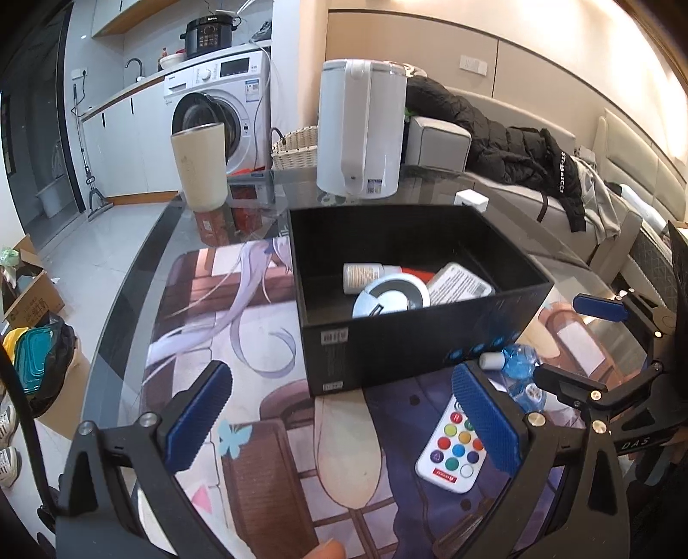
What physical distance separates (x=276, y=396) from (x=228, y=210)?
303mm

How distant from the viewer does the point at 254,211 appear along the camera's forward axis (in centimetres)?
35.4

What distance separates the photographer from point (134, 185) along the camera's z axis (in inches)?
53.23

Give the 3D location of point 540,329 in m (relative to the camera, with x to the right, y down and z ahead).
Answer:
(0.198, 0.043, 0.208)

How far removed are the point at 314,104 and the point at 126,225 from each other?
1.388 metres

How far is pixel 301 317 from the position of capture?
11.5cm

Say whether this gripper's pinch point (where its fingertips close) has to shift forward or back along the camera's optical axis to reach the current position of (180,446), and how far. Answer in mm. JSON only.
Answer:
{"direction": "back", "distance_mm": 73}

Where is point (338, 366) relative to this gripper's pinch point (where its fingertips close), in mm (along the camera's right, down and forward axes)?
(-2, 9, 8)

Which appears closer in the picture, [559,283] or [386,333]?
[386,333]

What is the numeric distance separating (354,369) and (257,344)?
0.272ft

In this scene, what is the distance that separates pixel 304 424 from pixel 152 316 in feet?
0.565

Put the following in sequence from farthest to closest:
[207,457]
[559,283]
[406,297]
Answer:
1. [559,283]
2. [406,297]
3. [207,457]

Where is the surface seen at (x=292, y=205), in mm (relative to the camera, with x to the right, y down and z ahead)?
(-74, -118, 371)

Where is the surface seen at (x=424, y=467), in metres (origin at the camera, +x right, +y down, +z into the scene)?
(0.047, 0.104, 0.119)

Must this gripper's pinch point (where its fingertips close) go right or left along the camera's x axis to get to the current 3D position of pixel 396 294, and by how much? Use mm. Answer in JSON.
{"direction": "right", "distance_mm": 38}

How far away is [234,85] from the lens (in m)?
0.853

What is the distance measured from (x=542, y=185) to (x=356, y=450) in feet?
4.123

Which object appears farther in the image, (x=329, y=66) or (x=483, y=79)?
(x=483, y=79)

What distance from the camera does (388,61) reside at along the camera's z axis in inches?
42.17

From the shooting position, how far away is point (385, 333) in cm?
12.8

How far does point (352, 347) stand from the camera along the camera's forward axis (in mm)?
129

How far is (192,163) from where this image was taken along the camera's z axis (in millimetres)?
298

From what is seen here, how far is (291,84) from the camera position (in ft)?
2.906

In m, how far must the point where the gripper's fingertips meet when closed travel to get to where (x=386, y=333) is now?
0.025

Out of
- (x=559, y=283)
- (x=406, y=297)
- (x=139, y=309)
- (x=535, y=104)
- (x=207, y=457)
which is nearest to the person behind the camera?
(x=207, y=457)

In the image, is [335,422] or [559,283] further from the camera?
[559,283]

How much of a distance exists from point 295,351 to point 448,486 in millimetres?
139
